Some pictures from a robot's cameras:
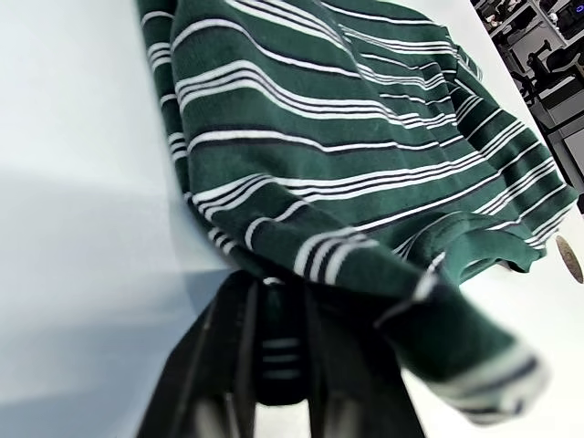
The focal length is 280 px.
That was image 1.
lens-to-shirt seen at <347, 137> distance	5.8 inches
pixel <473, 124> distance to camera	9.6 inches
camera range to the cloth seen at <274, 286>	3.2 inches
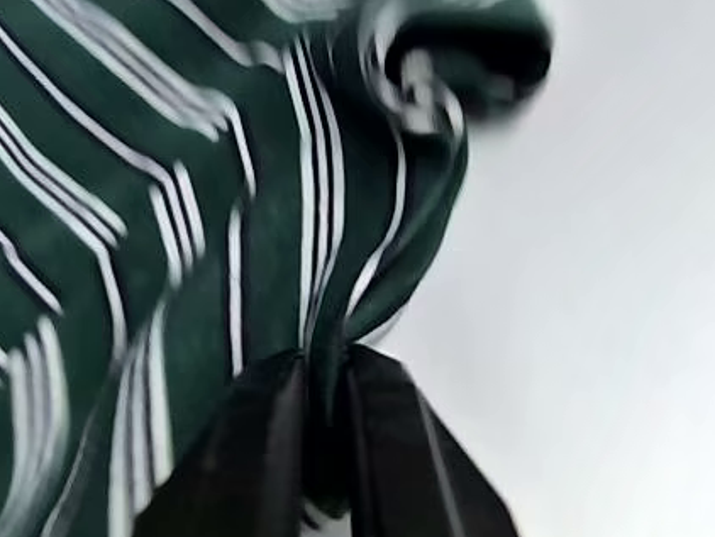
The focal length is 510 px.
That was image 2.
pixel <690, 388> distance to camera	4.5 inches
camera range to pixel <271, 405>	2.8 inches
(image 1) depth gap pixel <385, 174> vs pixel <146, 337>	2.5 inches
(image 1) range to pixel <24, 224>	3.3 inches
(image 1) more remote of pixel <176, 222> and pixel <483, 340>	Pixel <176, 222>
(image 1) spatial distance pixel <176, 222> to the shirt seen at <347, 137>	3.8 inches
